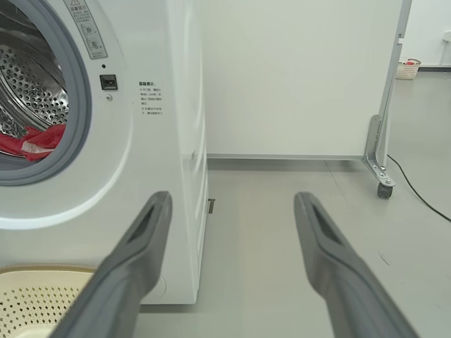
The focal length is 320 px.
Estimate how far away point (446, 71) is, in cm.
279.7
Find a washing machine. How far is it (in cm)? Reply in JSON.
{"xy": [14, 41], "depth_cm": 72.2}
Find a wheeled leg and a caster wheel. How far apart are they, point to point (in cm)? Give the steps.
Wheeled leg: pixel (372, 141), depth ≈ 108.4 cm
Caster wheel: pixel (383, 191), depth ≈ 99.2 cm
Offset in the image plane ≈ 16.4 cm
Depth offset = 108.4 - 99.2 = 9.2 cm
Total distance = sqrt(offset in the image plane^2 + depth offset^2) = sqrt(16.4^2 + 9.2^2) = 18.8 cm
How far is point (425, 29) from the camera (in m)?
2.667
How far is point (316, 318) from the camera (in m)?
0.614
